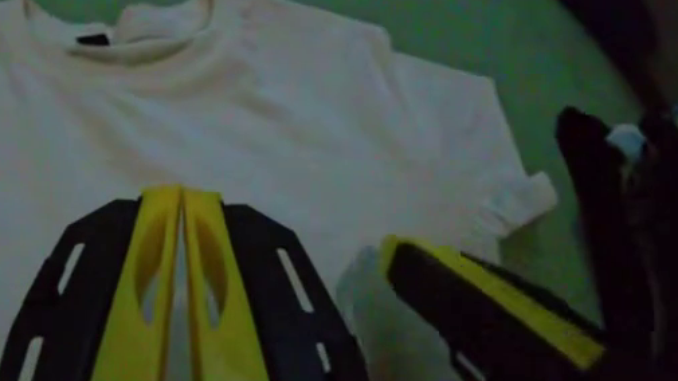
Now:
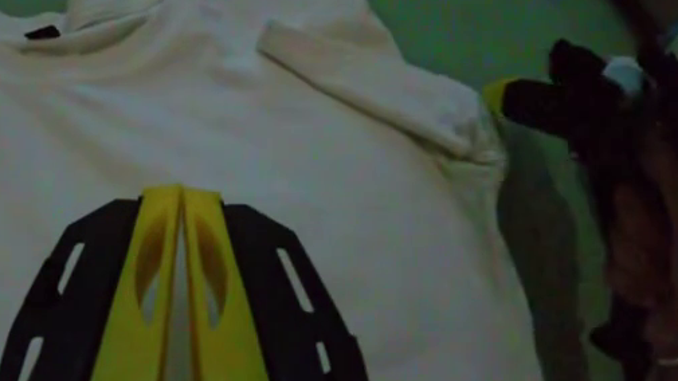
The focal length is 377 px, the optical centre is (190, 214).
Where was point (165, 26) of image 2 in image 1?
[208, 51]
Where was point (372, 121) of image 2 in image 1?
[389, 161]
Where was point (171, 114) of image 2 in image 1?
[205, 132]
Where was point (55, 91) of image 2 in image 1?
[99, 95]
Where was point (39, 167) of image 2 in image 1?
[75, 162]
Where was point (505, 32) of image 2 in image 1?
[517, 95]
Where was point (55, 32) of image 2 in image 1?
[105, 41]
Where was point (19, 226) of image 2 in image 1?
[48, 214]
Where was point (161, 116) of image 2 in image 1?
[197, 132]
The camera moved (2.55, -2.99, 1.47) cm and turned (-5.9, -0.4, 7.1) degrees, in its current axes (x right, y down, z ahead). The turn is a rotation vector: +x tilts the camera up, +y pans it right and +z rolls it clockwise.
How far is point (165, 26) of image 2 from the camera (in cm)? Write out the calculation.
Match in image 1: (208, 51)
Lens distortion: too large to triangulate
Estimated depth ≈ 39.8 cm
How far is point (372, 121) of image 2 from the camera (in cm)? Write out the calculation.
Match in image 1: (389, 161)
Lens distortion: too large to triangulate
Estimated depth ≈ 38.4 cm
